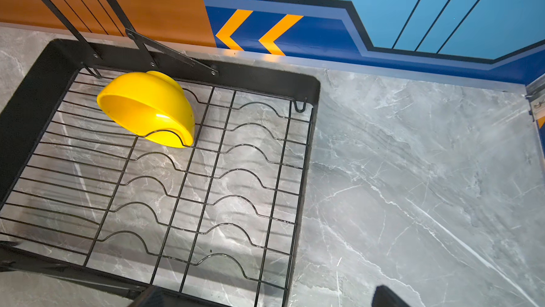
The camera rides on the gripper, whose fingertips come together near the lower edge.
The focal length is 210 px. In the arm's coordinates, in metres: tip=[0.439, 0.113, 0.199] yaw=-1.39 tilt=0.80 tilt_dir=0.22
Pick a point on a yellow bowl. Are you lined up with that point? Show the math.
Yellow bowl: at (142, 100)
Where the gripper would land if lowered straight down: (275, 270)
Offset right in the picture ≈ -0.138 m
Offset up in the picture ≈ 0.163 m
Picture right, in the arm's axes = (cos(yaw), sin(yaw)) = (cos(-1.39), sin(-1.39)) = (0.180, -0.984)
Picture up, in the arm's axes = (-sin(yaw), cos(yaw)) = (0.984, 0.180)
Move = offset right · picture right + offset up · picture up = -0.138 · (0.180, -0.984) + 0.163 · (0.984, 0.180) = (0.136, 0.165) m
New position = tip + move = (0.439, 0.113) + (0.136, 0.165) = (0.575, 0.278) m
Distance to move = √(0.136² + 0.165²) = 0.214 m
Lined up (within 0.02 m)? 0.214 ≥ 0.02, so no
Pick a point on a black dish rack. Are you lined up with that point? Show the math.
Black dish rack: at (58, 232)
Where the gripper would land if lowered straight down: (275, 270)
Offset right in the picture ≈ -0.307 m
Offset up in the picture ≈ 0.047 m
Picture right, in the arm's axes = (cos(yaw), sin(yaw)) = (cos(-1.39), sin(-1.39)) = (0.180, -0.984)
Picture up, in the arm's axes = (-sin(yaw), cos(yaw)) = (0.984, 0.180)
Move = offset right · picture right + offset up · picture up = -0.307 · (0.180, -0.984) + 0.047 · (0.984, 0.180) = (-0.009, 0.311) m
New position = tip + move = (0.439, 0.113) + (-0.009, 0.311) = (0.430, 0.424) m
Distance to move = √((-0.009)² + 0.311²) = 0.311 m
Lined up (within 0.02 m)? 0.311 ≥ 0.02, so no
